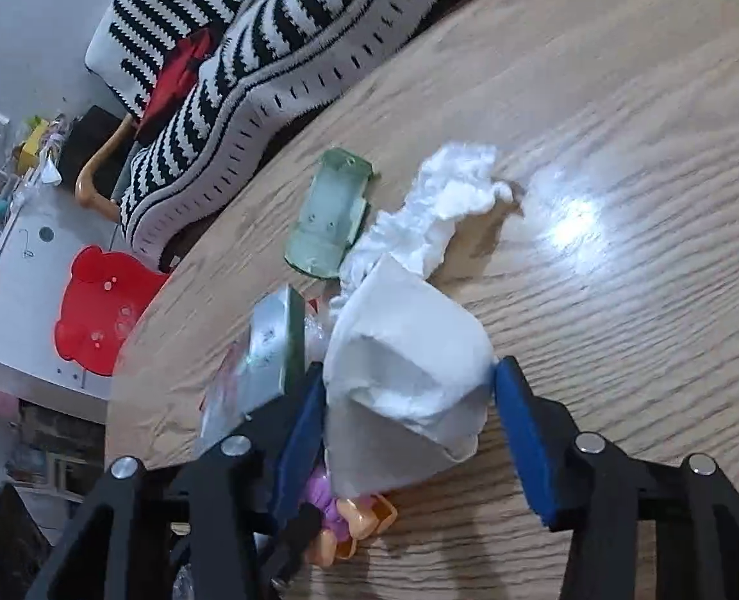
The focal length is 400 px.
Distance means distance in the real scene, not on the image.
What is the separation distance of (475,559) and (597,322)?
0.105 m

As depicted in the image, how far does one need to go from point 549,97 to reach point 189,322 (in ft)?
1.221

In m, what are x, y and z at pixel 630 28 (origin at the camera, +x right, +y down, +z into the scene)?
(0.138, -0.147, 0.139)

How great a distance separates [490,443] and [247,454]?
0.100m

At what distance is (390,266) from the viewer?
0.123 meters

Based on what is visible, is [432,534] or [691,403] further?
[432,534]

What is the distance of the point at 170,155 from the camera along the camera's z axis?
0.757 m

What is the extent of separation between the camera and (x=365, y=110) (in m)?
0.276

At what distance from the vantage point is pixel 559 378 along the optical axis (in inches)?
5.12

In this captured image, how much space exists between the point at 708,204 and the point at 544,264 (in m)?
0.074

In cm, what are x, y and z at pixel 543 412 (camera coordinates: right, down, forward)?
(4.1, 2.8, 8.6)

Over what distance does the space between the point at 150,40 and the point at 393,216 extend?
130.3cm

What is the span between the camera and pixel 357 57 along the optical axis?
0.591 m

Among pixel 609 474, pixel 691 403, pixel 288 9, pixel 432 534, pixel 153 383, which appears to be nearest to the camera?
pixel 609 474

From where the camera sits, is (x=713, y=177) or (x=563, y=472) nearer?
(x=563, y=472)

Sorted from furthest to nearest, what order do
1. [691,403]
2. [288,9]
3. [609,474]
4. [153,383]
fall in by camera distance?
[288,9] > [153,383] > [691,403] > [609,474]

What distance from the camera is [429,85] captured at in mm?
234

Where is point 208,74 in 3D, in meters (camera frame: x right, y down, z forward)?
(-0.358, -0.468, 0.688)

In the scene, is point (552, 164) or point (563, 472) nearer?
point (563, 472)

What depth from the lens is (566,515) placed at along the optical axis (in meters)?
0.061

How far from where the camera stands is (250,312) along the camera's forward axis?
29.2cm

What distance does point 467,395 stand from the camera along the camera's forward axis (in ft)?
0.363

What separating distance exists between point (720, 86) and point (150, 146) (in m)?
1.151
